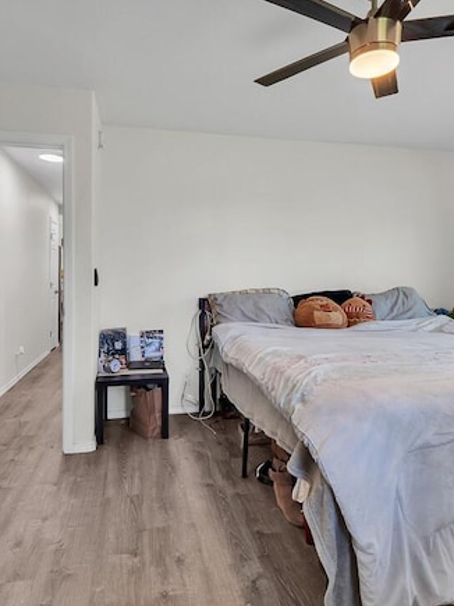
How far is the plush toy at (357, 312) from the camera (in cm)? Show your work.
Endpoints: (343, 311), (371, 303)
Physical size: about 23.3 cm
Size in the image = sqrt((371 - 343)^2 + (311 - 303)^2) = 29 px
Focal length: about 420 px
Depth = focal length * physical size / size in the image = 420 * 23.3 / 29 = 337.4 cm
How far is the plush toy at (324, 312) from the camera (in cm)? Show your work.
Endpoints: (293, 313), (346, 313)
Physical size: about 39.8 cm
Size in the image = 346 - 293 = 53 px
Depth = focal length * physical size / size in the image = 420 * 39.8 / 53 = 315.4 cm
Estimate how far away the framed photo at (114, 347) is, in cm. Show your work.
Endpoints: (113, 328), (112, 373)
Physical size: about 34.4 cm
Size in the image = sqrt((113 - 112)^2 + (373 - 328)^2) = 45 px
Depth = focal length * physical size / size in the image = 420 * 34.4 / 45 = 321.1 cm
